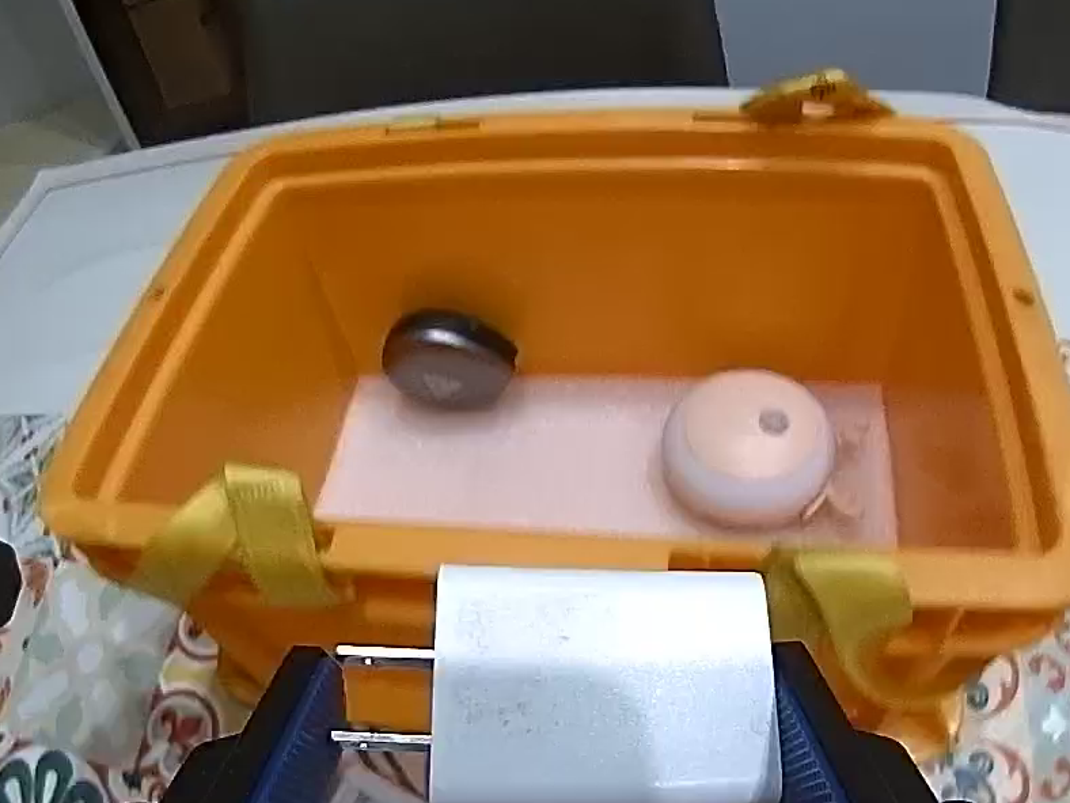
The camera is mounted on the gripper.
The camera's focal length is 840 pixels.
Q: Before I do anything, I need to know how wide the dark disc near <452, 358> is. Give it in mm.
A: Roughly 58 millimeters.
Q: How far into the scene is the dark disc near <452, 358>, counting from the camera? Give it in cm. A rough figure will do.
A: Close to 36 centimeters.
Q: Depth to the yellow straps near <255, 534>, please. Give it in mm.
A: It's about 195 millimeters away.
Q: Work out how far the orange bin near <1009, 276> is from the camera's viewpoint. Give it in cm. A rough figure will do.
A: 22 centimeters.
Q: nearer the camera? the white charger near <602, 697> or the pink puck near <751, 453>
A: Going with the white charger.
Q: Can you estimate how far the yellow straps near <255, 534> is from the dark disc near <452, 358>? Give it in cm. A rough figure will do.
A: They're about 18 centimeters apart.
